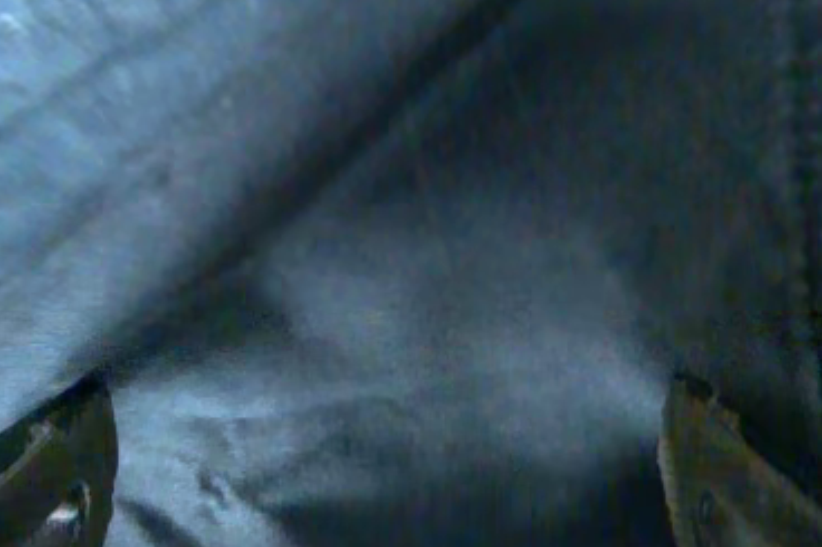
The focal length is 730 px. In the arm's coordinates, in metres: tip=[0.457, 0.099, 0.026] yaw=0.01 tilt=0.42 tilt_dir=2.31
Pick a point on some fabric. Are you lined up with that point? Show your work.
Fabric: pixel (336, 99)
Going straight down, the gripper lands at: (430, 362)
Offset right in the picture: about -0.017 m
Offset up in the picture: about 0.044 m
Picture right, in the arm's axes = (cos(yaw), sin(yaw)) = (cos(0.01), sin(0.01)) = (1.000, 0.010)
Picture up, in the arm's axes = (-sin(yaw), cos(yaw)) = (-0.010, 1.000)
Move = offset right * picture right + offset up * picture up = -0.017 * (1.000, 0.010) + 0.044 * (-0.010, 1.000) = (-0.017, 0.044) m
New position = tip + move = (0.457, 0.099) + (-0.017, 0.044) = (0.440, 0.143) m
Length of the move = sqrt((-0.017)^2 + 0.044^2) = 0.047 m
Lined up (within 0.02 m)? 0.047 >= 0.02, so no
